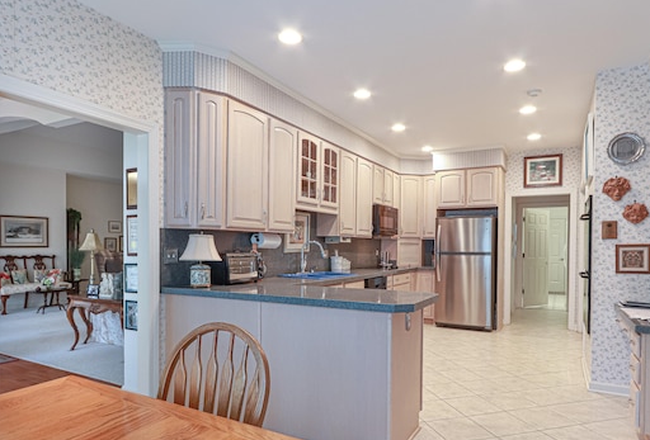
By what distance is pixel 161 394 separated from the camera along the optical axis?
1.45 meters

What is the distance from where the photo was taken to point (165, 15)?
8.56 ft

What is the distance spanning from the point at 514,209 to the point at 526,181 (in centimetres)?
54

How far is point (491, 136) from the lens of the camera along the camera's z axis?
535cm

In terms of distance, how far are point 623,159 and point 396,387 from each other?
2.50 metres

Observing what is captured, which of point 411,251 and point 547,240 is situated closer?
point 411,251

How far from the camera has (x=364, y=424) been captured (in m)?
2.27

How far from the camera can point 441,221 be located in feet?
19.8

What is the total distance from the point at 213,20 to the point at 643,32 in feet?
8.73

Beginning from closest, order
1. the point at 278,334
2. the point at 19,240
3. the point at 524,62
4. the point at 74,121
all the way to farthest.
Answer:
1. the point at 278,334
2. the point at 524,62
3. the point at 74,121
4. the point at 19,240

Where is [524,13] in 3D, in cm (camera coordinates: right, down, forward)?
(114, -118, 250)

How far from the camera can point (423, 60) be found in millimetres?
3140

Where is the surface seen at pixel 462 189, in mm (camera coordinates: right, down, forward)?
(1919, -420, 6071)

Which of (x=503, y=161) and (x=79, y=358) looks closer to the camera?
(x=79, y=358)

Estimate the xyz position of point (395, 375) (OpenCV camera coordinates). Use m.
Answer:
(0.37, 0.83, 2.28)

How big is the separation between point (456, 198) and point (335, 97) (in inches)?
113

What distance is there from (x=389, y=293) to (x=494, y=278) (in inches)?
142

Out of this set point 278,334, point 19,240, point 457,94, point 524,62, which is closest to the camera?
point 278,334

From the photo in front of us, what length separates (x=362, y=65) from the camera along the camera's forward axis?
326 cm

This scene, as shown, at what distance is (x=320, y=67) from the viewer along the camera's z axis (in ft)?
10.9

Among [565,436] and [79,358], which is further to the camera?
[79,358]

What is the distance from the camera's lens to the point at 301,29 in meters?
2.74

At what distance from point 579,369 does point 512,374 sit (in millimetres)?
701
